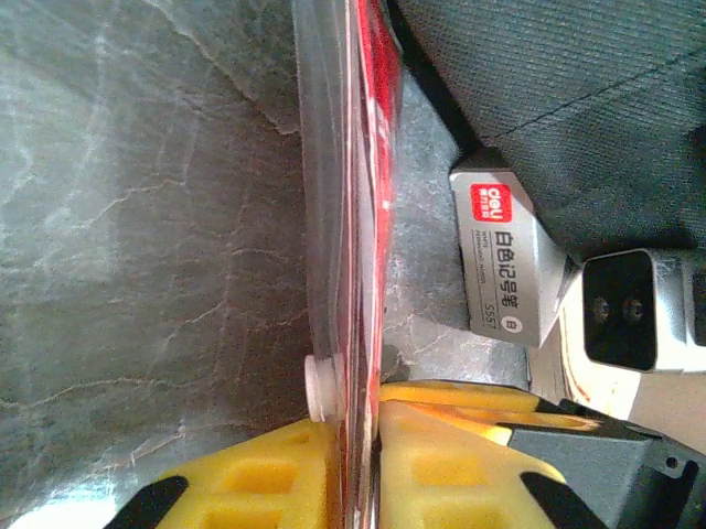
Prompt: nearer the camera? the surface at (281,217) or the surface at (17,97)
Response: the surface at (17,97)

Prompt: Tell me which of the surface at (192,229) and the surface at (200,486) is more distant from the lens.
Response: the surface at (192,229)

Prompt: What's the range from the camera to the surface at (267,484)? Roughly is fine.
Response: 68 millimeters

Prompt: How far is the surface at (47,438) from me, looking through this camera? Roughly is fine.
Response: 79 millimeters

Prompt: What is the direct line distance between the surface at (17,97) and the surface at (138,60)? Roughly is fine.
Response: 22 millimeters

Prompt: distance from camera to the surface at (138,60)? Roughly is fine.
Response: 81 millimeters

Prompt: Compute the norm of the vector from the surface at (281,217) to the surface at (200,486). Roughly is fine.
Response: 68 millimeters

